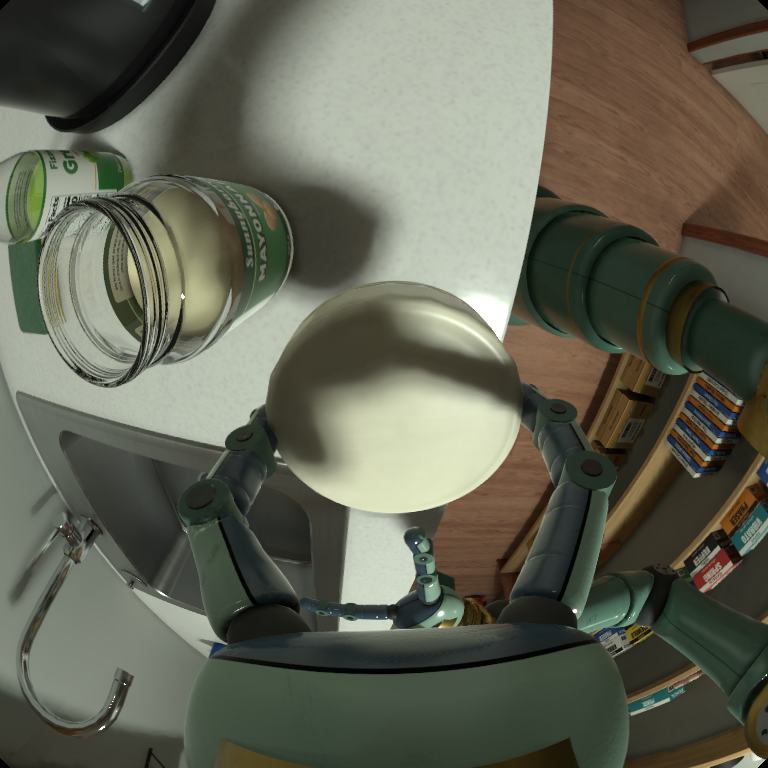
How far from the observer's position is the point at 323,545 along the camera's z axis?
31.7cm

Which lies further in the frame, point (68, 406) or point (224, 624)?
point (68, 406)

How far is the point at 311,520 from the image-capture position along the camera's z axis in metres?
0.296

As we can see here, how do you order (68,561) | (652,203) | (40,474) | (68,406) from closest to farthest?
1. (68,406)
2. (68,561)
3. (40,474)
4. (652,203)

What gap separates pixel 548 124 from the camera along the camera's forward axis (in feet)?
2.502

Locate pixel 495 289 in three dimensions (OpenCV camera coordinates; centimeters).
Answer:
(7.1, -6.0, 19.1)

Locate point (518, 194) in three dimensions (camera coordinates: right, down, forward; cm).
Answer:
(8.2, -11.5, 16.2)

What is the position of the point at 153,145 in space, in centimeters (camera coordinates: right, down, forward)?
(-16.0, -16.6, 13.9)

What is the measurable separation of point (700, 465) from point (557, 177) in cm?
106.0

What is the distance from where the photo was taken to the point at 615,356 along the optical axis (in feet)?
3.843

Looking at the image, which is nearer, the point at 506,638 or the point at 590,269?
the point at 506,638

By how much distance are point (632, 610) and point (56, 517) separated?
31.58 inches

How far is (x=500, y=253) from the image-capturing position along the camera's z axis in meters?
0.180

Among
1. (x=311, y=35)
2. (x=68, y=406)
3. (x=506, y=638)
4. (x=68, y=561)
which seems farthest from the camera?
(x=68, y=561)

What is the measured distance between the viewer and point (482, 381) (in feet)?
0.248

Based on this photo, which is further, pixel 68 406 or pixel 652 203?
pixel 652 203

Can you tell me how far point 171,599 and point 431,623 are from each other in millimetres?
650

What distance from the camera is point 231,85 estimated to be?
0.412ft

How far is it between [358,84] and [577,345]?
4.284ft

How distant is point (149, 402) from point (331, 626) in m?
0.475

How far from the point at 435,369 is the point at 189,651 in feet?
4.447

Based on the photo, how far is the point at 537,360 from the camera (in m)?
1.194

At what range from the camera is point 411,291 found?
72 mm
